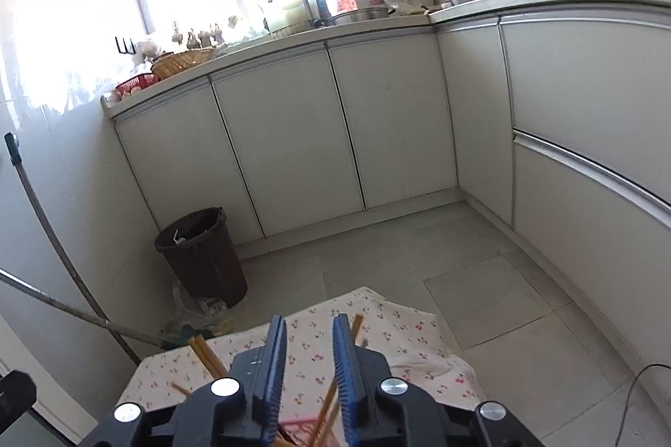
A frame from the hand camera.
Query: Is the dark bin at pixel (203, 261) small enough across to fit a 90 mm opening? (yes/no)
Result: no
